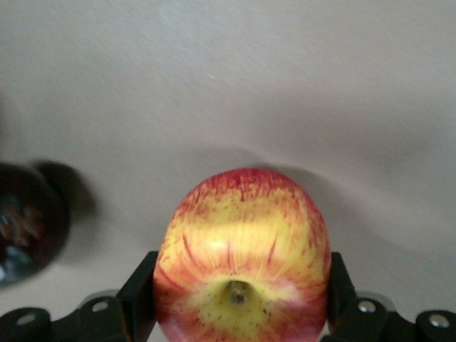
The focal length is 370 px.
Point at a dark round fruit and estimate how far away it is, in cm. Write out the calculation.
Pixel: (12, 215)
Opposite edges: (14, 165), (14, 281)
Apparent size = 281 - 165 = 116 px
Real size ~ 5.2 cm
Depth = focal length * real size / apparent size = 370 * 5.2 / 116 = 16.6 cm
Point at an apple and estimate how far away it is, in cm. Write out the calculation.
Pixel: (241, 271)
Opposite edges: (155, 266), (329, 266)
Apparent size = 329 - 155 = 174 px
Real size ~ 6.0 cm
Depth = focal length * real size / apparent size = 370 * 6.0 / 174 = 12.8 cm
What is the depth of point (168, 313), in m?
0.12
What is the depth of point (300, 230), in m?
0.12
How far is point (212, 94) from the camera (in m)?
0.18
